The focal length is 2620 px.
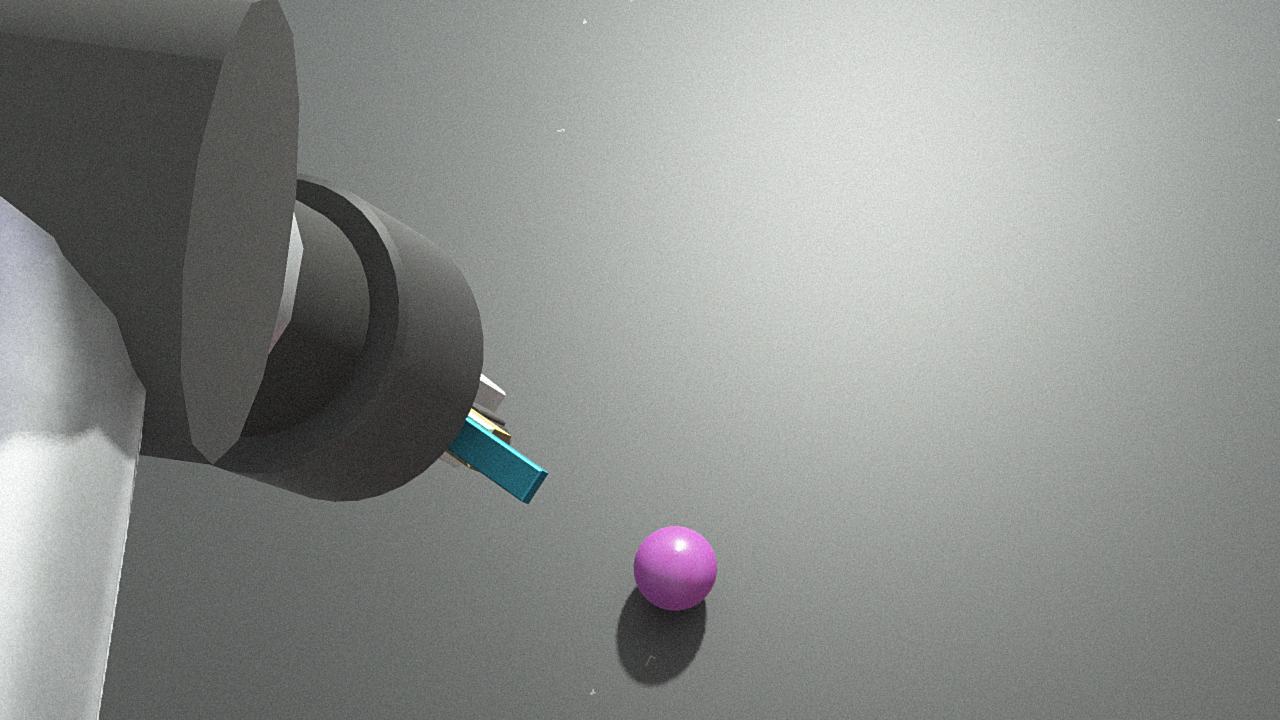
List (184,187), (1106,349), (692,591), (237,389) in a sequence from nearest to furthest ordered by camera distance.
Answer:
(184,187) < (237,389) < (692,591) < (1106,349)

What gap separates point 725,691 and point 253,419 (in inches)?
11.15

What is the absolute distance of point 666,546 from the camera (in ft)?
2.872

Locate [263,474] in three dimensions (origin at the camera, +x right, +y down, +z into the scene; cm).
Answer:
(-9.6, 2.9, 67.0)

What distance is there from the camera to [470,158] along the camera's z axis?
0.976m

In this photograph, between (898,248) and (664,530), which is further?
(898,248)

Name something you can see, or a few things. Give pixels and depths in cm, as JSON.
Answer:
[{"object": "ball", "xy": [675, 568], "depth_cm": 87.2}]

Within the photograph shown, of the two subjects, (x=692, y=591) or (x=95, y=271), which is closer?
(x=95, y=271)

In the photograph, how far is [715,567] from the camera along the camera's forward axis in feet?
2.895

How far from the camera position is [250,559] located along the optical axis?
0.903 m

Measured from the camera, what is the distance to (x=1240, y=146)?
3.215 feet

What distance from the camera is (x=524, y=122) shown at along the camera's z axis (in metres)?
0.984

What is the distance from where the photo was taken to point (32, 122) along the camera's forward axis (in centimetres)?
50.7

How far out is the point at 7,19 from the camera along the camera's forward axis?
0.520 m

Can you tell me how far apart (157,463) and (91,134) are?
42.6cm

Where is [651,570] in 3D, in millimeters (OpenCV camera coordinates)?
(4, 70, 875)

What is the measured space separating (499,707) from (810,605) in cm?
11.2
